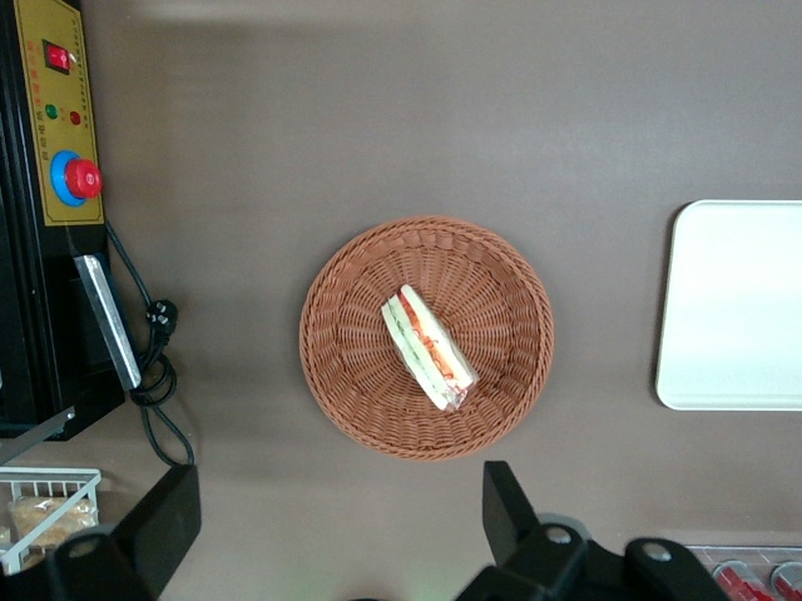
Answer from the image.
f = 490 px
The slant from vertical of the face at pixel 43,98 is 2 degrees.
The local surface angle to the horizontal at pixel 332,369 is 53 degrees.
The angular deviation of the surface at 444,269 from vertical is 88 degrees.
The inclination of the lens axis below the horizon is 79 degrees.
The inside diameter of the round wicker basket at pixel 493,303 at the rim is 27.6cm.
